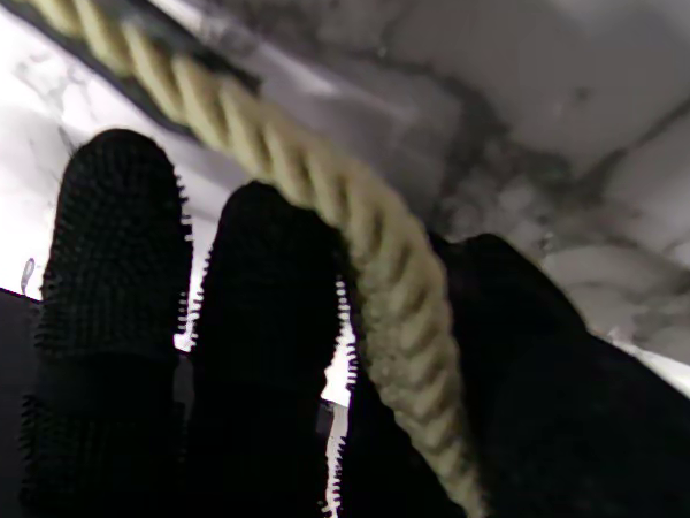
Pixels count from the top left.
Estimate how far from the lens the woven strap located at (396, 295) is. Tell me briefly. It's about 0.086 m away.
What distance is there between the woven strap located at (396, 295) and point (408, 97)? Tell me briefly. Best guess: 0.029 m.
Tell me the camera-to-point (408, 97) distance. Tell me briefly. I'd estimate 0.095 m.
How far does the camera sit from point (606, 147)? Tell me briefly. The depth is 0.098 m.
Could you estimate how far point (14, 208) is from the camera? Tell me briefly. Maybe 0.137 m.
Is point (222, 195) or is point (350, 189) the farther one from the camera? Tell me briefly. Point (222, 195), I'd say.
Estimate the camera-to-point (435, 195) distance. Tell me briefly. Its depth is about 0.111 m.
